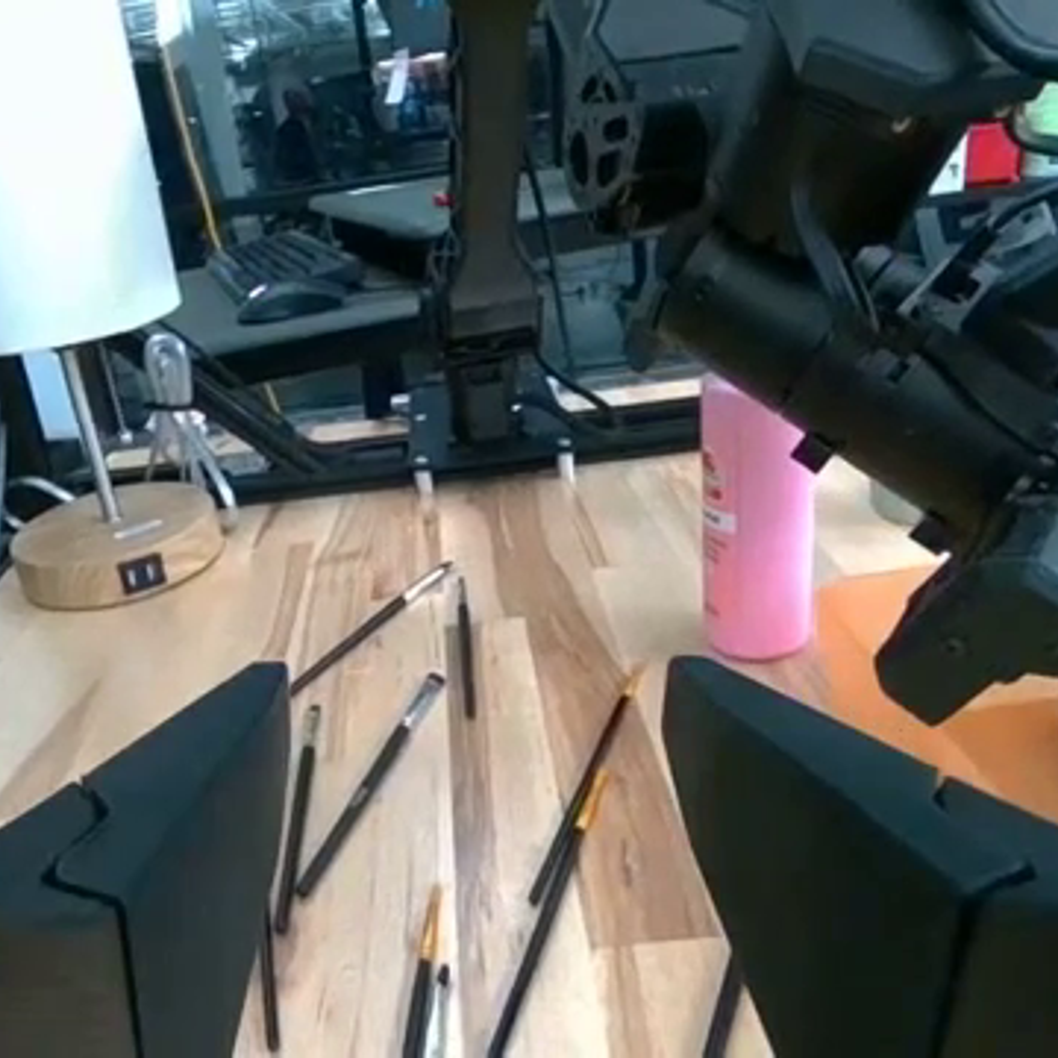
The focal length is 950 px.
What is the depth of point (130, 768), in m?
0.08
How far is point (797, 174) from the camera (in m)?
0.24
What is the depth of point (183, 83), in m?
3.36
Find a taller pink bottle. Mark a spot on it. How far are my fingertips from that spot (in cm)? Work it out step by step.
Where the fingertips would meet: pixel (496, 691), depth ≈ 10.9 cm
Taller pink bottle: pixel (759, 486), depth ≈ 42.1 cm
Ahead = object depth − fingertip depth = 42.1 − 10.9 = 31.2 cm
Right of the fingertips ≈ 14.7 cm
Down from the fingertips ≈ -3.8 cm
Straight-line distance = √(ahead² + right² + down²) = √(31.2² + 14.7² + (-3.8)²) = 34.7 cm
